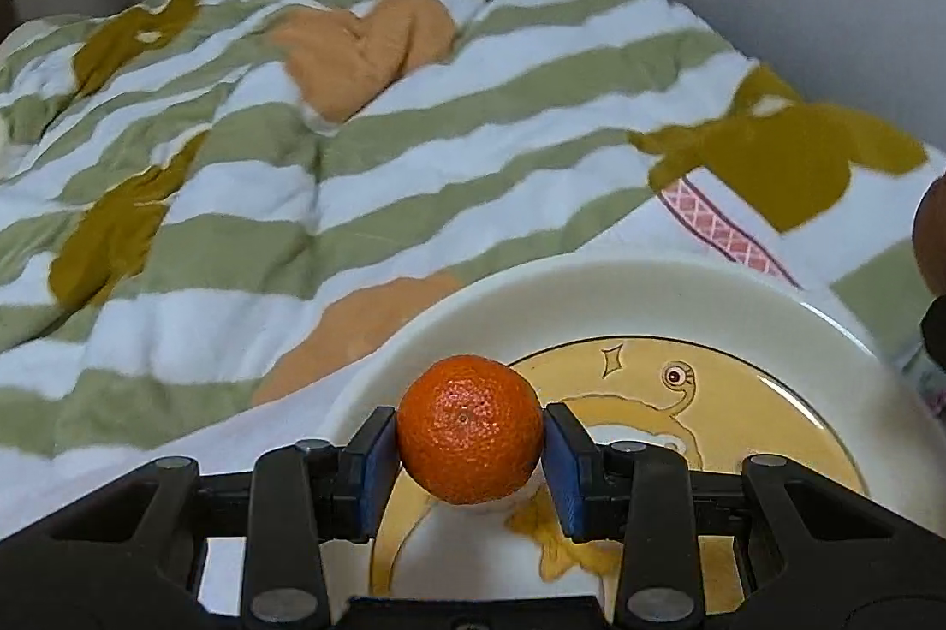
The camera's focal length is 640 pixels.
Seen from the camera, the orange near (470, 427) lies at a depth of 13 centimetres.
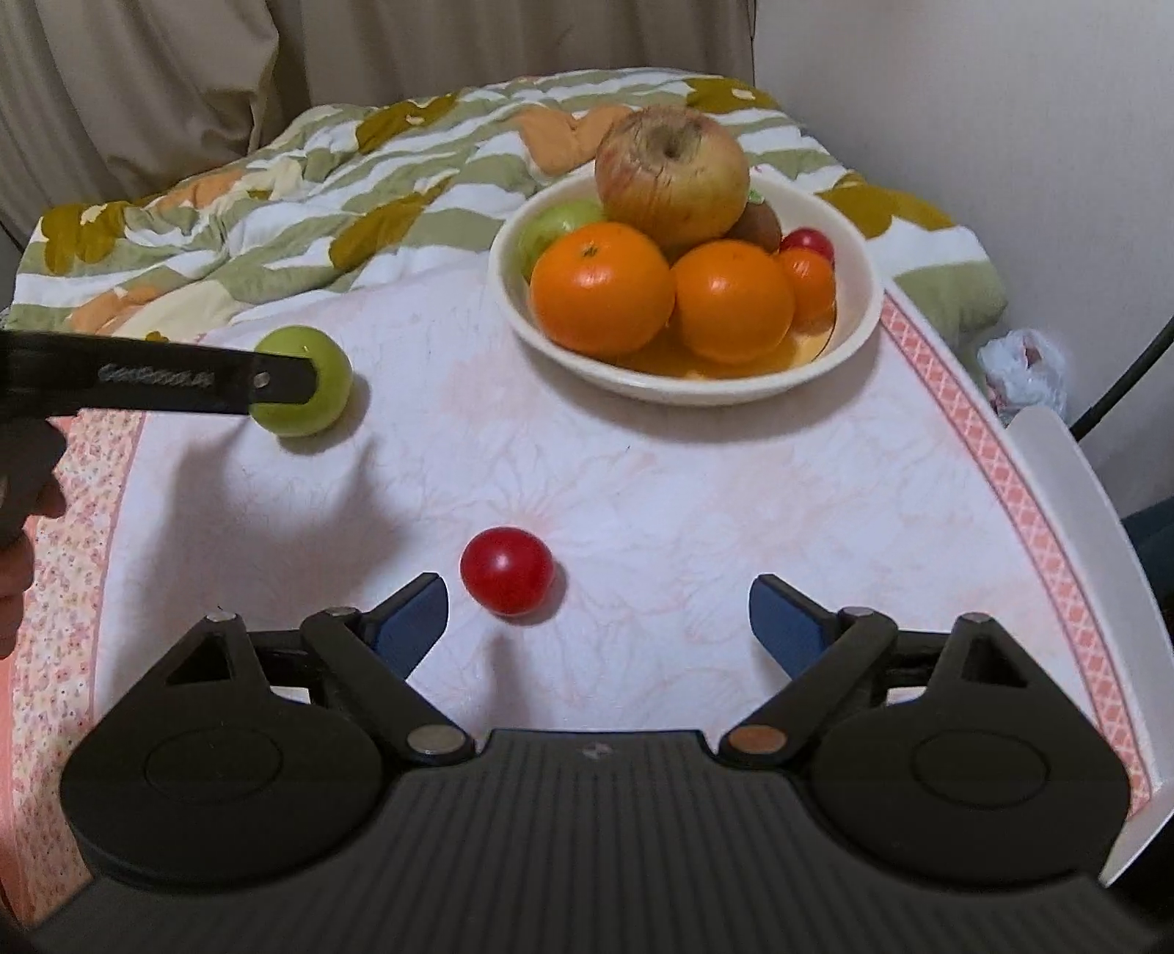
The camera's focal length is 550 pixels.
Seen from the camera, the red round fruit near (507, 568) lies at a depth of 18 centimetres.
